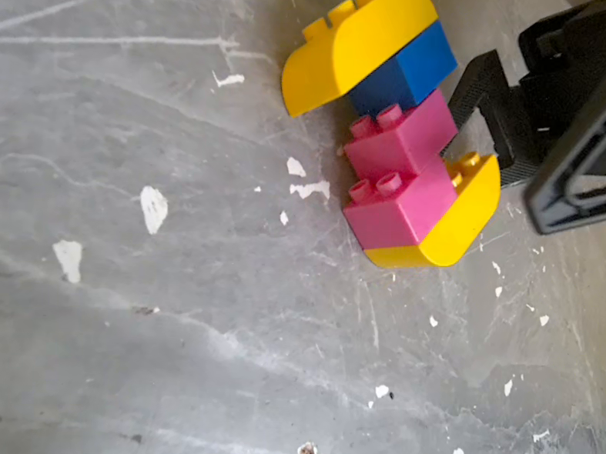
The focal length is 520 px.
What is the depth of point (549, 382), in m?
0.348
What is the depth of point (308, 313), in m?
0.193
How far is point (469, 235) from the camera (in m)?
0.220
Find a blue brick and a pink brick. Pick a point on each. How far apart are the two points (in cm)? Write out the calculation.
Blue brick: pixel (406, 79), depth ≈ 19.0 cm
Pink brick: pixel (400, 143), depth ≈ 19.2 cm
Gap in the image plane ≈ 2.1 cm
Depth gap = 19.2 - 19.0 = 0.2 cm
Straight-line distance = √(gap in the image plane² + depth gap²) = √(2.1² + 0.2²) = 2.1 cm
